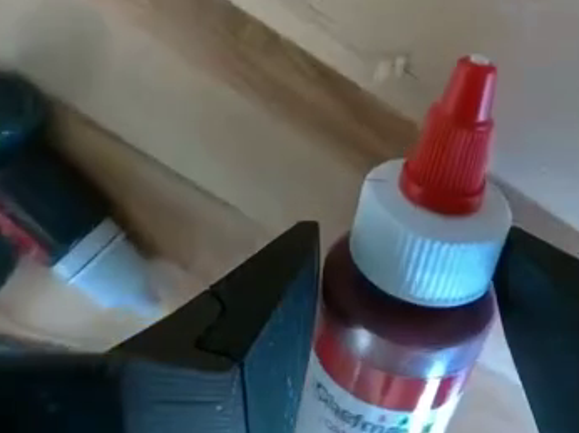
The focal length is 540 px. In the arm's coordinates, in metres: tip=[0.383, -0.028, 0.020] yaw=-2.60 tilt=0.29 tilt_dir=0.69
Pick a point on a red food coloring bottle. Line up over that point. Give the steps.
Red food coloring bottle: at (407, 338)
Going straight down, the gripper lands at: (416, 252)
Error right in the picture ~ 0.003 m
Error up in the picture ~ -0.003 m
Picture right, in the arm's axes = (cos(yaw), sin(yaw)) = (cos(-2.60), sin(-2.60)) = (-0.857, -0.516)
Picture up, in the arm's axes = (-sin(yaw), cos(yaw)) = (0.516, -0.857)
Move = error right * picture right + error up * picture up = 0.003 * (-0.857, -0.516) + (-0.003) * (0.516, -0.857) = (-0.004, 0.001) m
New position = tip + move = (0.383, -0.028) + (-0.004, 0.001) = (0.379, -0.027) m
Length of the move = sqrt((-0.004)**2 + 0.001**2) = 0.004 m
Already lined up (within 0.02 m)? 0.004 < 0.02, so yes
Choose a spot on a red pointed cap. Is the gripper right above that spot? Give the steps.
Red pointed cap: at (456, 139)
Going straight down, the gripper lands at: (416, 252)
Error right in the picture ~ 0.007 m
Error up in the picture ~ 0.029 m
Picture right, in the arm's axes = (cos(yaw), sin(yaw)) = (cos(-2.60), sin(-2.60)) = (-0.857, -0.516)
Picture up, in the arm's axes = (-sin(yaw), cos(yaw)) = (0.516, -0.857)
Move = error right * picture right + error up * picture up = 0.007 * (-0.857, -0.516) + 0.029 * (0.516, -0.857) = (0.009, -0.028) m
New position = tip + move = (0.383, -0.028) + (0.009, -0.028) = (0.392, -0.056) m
Length of the move = sqrt(0.009**2 + (-0.028)**2) = 0.029 m
Lined up (within 0.02 m)? 0.029 >= 0.02, so no
